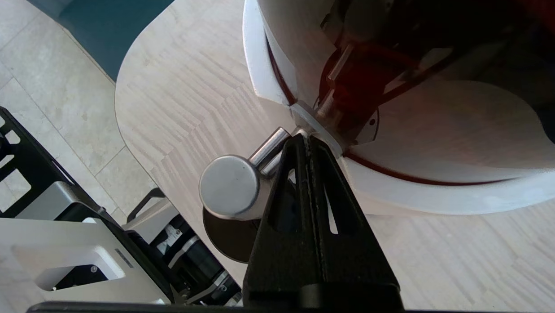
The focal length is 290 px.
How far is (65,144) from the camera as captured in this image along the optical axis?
4.329 ft

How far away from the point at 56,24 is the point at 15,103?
0.448 meters

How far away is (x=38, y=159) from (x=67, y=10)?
2.246 feet

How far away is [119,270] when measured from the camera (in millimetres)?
399

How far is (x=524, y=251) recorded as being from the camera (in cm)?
31.0

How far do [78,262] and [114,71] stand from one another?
0.621m

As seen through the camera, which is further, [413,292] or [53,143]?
[53,143]

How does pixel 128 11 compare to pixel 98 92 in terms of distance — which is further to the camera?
pixel 98 92

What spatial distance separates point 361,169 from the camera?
137 mm

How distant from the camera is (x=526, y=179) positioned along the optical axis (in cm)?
12.2

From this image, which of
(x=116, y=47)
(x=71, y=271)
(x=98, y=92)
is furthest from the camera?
(x=98, y=92)

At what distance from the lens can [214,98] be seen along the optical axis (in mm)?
400

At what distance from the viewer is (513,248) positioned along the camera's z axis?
1.027 ft

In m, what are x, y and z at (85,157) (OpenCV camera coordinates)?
(-0.867, 0.003, 1.285)

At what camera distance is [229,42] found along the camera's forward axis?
16.24 inches

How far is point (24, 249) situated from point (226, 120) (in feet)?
0.856

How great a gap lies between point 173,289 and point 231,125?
0.300 m

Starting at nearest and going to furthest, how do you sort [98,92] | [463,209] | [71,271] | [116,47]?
[463,209], [71,271], [116,47], [98,92]

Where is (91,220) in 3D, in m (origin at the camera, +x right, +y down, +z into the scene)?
(-0.300, 0.102, 0.458)

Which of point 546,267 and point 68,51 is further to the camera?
point 68,51

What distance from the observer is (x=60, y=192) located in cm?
46.8

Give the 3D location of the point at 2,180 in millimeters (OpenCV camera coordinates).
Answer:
(-486, 43, 500)

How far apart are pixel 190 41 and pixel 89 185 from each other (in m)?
1.134
